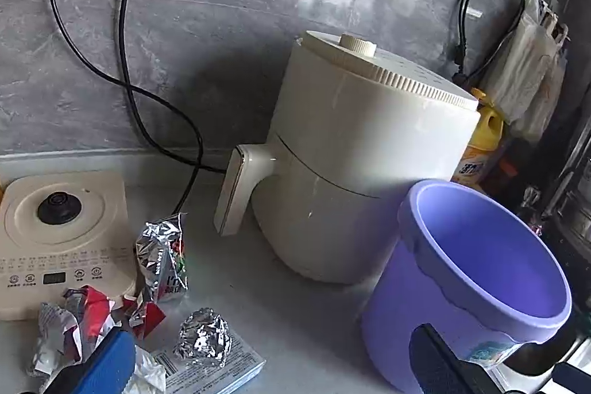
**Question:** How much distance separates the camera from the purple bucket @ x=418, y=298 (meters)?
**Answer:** The camera is separated from the purple bucket @ x=418, y=298 by 0.268 meters.

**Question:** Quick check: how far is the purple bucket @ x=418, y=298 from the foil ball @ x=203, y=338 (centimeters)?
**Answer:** In the real scene, the purple bucket @ x=418, y=298 and the foil ball @ x=203, y=338 are separated by 17.5 centimeters, point to point.

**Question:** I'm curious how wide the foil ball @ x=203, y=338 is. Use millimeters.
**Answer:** Measured across, the foil ball @ x=203, y=338 comes to 44 millimeters.

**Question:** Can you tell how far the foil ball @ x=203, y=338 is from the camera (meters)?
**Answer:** The distance between the lens and the foil ball @ x=203, y=338 is 0.259 meters.

